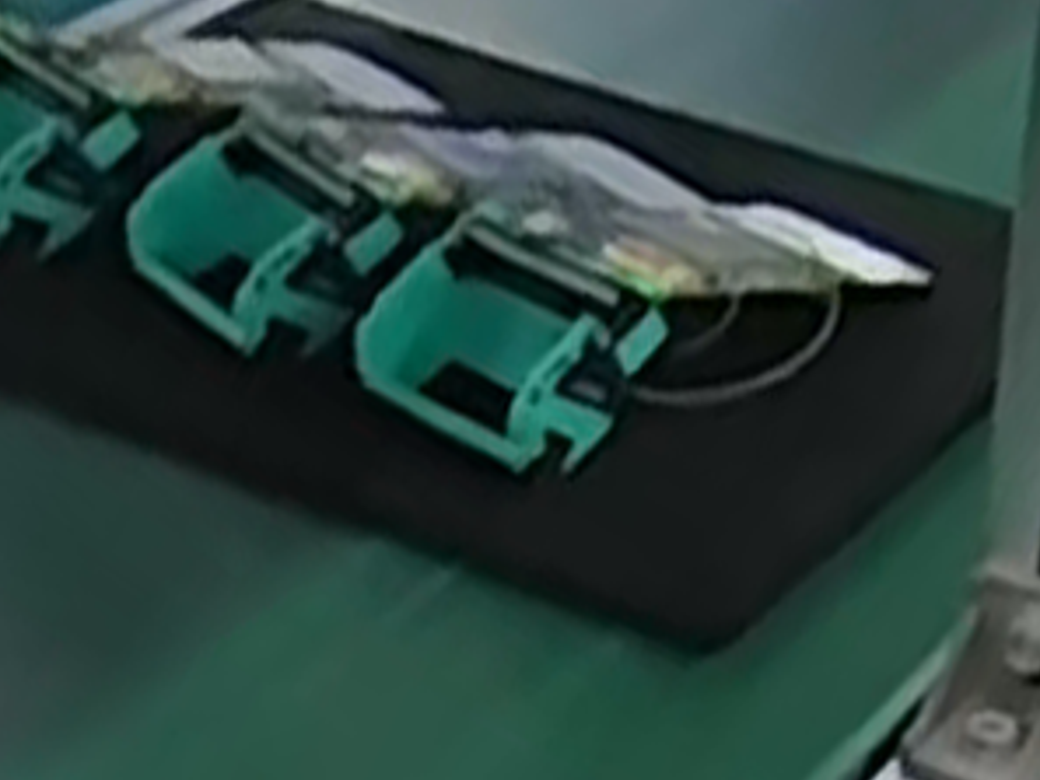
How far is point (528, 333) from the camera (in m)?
0.730
